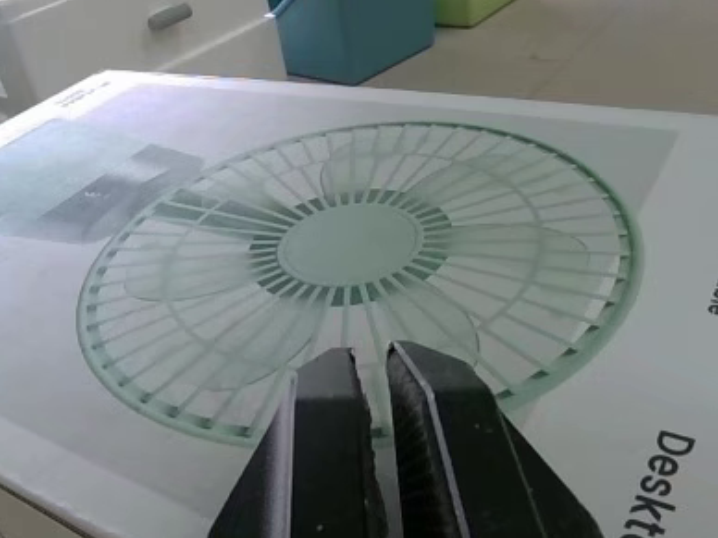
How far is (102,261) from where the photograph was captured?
6.07 inches

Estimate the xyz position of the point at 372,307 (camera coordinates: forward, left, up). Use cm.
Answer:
(13.0, -0.2, -0.7)

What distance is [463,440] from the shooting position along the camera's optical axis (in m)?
0.07

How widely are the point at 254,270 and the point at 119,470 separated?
50mm

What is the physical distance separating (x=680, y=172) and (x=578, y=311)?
5.0 centimetres

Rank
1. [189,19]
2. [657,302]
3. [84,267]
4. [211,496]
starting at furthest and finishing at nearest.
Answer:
[189,19] → [84,267] → [657,302] → [211,496]

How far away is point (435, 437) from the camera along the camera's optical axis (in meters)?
0.07

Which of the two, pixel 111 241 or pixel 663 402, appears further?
pixel 111 241

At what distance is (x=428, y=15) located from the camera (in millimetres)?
497

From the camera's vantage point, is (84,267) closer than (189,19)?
Yes

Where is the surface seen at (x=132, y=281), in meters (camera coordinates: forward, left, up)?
(0.147, 0.046, -0.003)

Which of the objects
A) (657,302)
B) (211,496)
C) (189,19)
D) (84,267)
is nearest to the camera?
(211,496)

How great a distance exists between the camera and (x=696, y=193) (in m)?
0.15

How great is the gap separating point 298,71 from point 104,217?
318mm

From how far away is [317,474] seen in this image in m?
0.07

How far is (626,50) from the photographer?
436mm

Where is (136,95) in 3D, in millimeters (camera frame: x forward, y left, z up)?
(242, 74, 57)

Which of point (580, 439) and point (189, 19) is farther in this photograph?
point (189, 19)

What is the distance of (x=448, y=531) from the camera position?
2.54 inches

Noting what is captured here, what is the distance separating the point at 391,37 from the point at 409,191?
0.34 metres

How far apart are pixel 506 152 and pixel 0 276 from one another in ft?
0.38

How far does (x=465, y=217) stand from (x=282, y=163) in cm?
5.3

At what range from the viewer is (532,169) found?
161 millimetres
